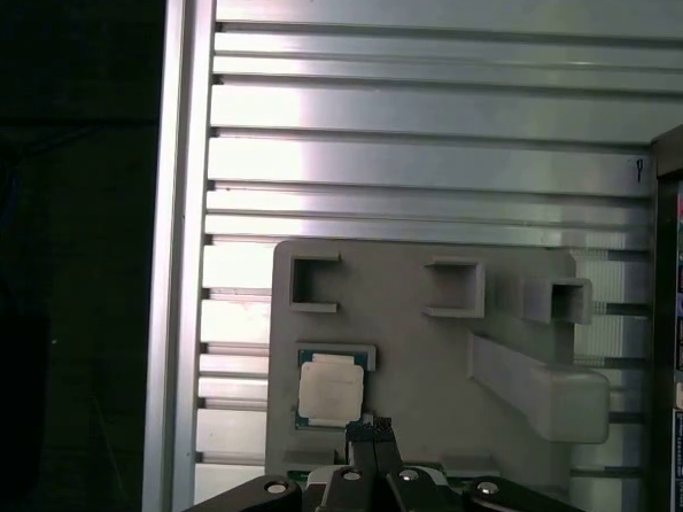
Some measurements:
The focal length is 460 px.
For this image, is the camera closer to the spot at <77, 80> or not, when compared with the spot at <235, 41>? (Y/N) N
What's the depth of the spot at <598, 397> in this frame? 18.4 centimeters
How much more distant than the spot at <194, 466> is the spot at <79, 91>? 84.5 centimeters
